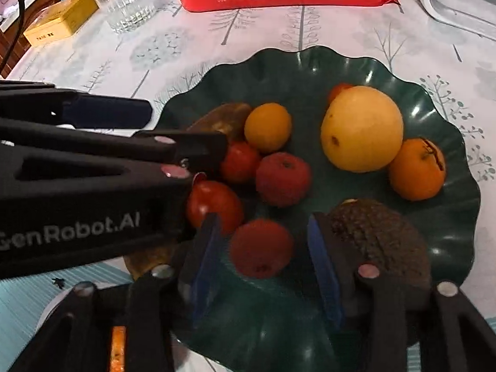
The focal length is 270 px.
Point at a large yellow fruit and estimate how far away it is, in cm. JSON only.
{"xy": [361, 130], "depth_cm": 14.4}
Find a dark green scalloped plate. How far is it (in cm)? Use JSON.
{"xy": [264, 329], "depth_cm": 13.2}
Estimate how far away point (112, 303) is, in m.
0.063
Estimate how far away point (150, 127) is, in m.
0.233
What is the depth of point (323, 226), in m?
0.105
